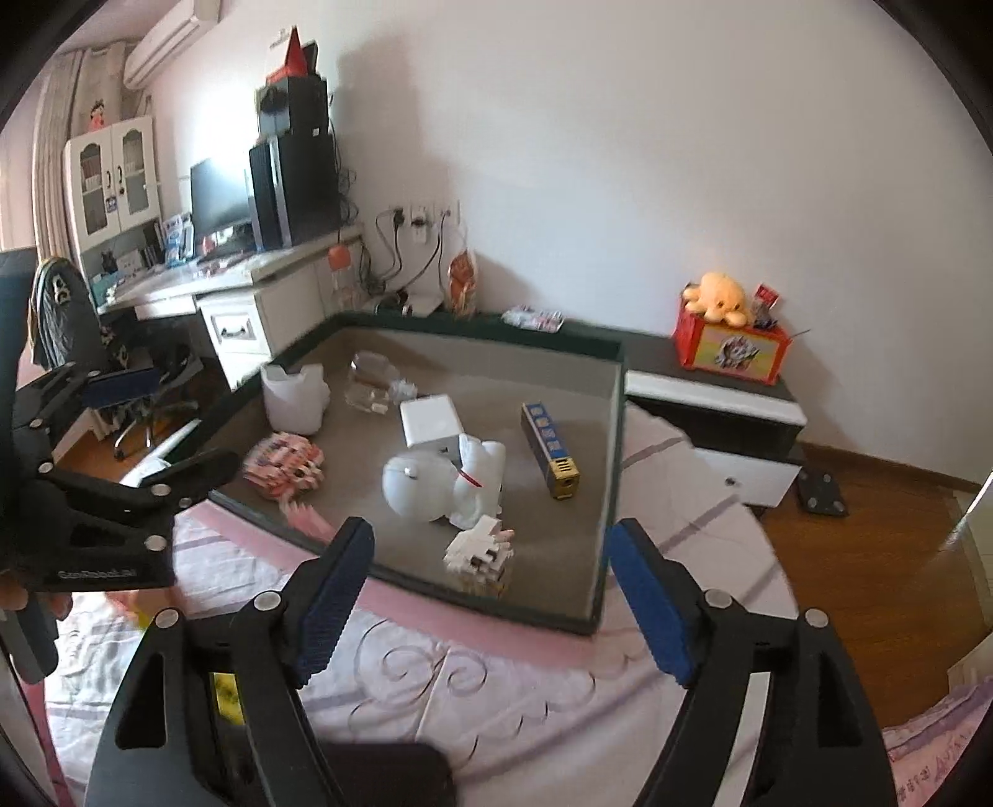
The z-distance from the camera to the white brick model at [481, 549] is 161 millimetres.
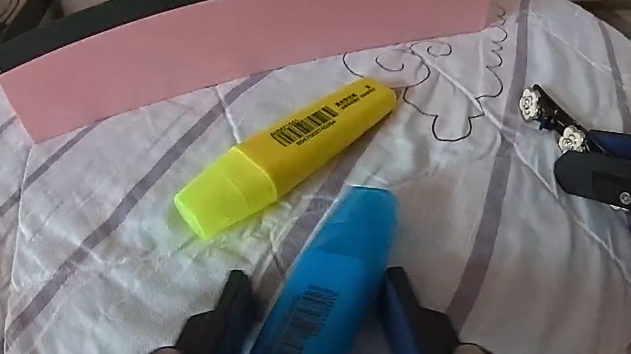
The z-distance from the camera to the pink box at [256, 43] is 189 millimetres.
